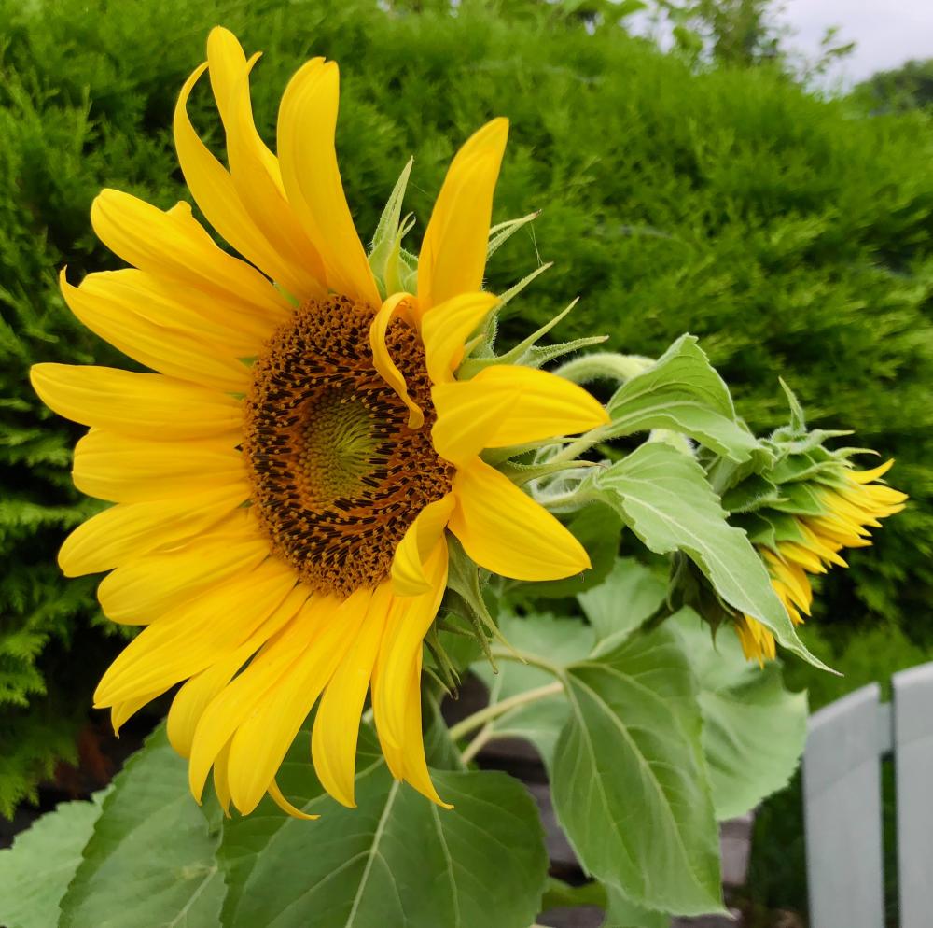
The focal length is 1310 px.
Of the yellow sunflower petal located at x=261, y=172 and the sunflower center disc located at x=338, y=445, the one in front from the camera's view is the yellow sunflower petal.
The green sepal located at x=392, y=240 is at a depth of 377 millimetres.
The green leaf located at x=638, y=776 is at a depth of 466 millimetres.
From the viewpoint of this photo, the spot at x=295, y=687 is 385 millimetres away.
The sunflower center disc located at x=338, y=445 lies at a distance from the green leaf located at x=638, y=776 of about 158 millimetres.
